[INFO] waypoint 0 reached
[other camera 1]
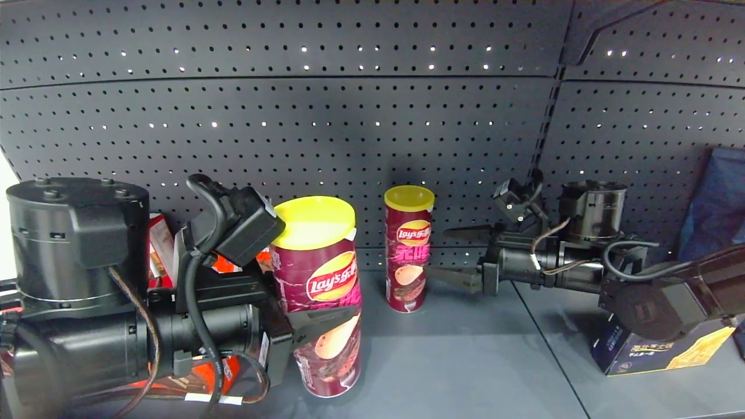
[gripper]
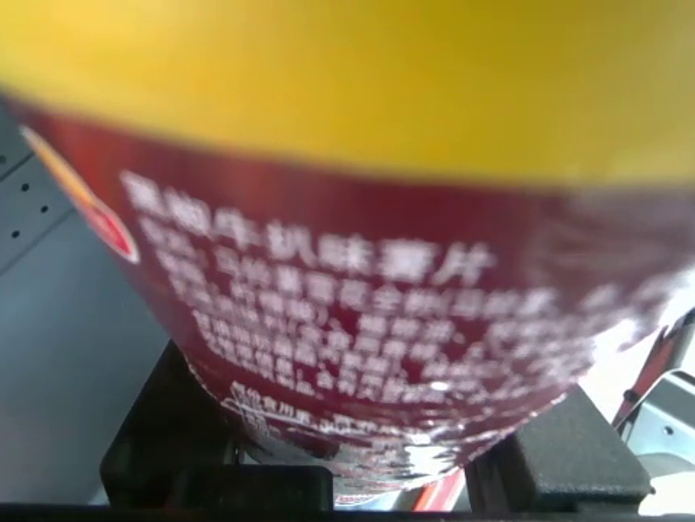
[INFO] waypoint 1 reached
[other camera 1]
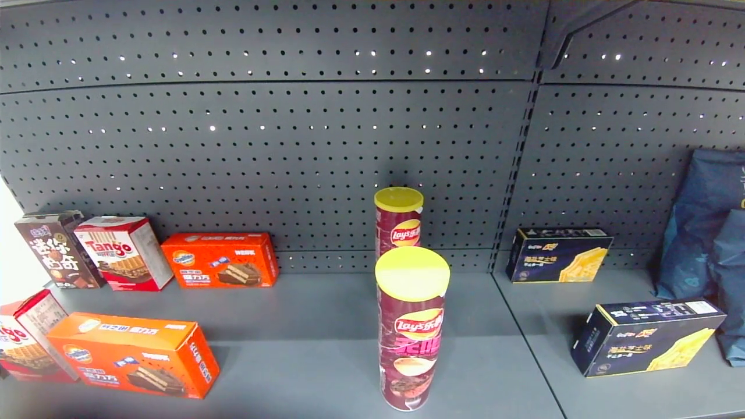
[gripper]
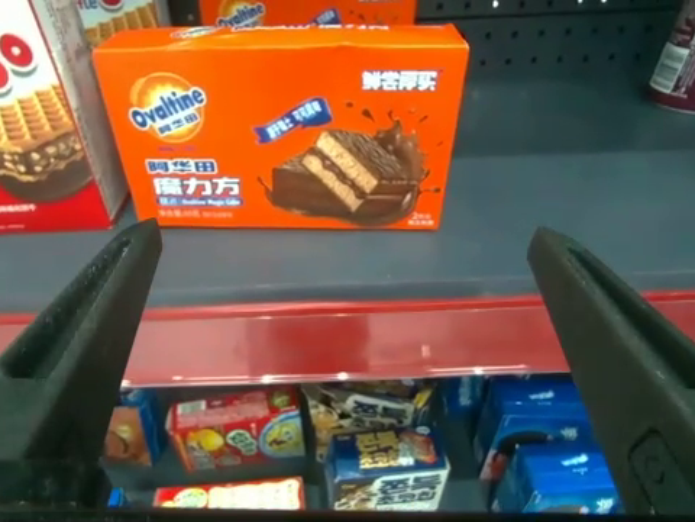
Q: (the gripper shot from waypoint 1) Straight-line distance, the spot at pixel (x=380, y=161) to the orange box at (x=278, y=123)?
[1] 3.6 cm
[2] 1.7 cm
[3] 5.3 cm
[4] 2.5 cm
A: 3
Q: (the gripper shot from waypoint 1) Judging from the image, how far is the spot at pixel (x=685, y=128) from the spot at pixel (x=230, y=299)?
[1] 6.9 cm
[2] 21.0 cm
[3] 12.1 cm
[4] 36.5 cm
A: 4
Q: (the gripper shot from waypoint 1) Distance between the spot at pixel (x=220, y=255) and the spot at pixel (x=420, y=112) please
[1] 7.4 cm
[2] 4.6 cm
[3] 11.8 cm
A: 3
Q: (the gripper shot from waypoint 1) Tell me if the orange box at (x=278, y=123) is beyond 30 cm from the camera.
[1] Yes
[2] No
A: 2
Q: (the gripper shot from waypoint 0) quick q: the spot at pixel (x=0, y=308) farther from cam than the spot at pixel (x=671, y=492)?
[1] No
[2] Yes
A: 1
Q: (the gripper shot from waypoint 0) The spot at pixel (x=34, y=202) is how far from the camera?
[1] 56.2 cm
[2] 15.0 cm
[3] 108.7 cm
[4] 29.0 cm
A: 4
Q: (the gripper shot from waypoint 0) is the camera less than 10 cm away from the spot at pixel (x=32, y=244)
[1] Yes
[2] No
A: 2
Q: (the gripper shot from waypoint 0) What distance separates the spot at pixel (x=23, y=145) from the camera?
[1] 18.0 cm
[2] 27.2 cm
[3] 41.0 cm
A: 2
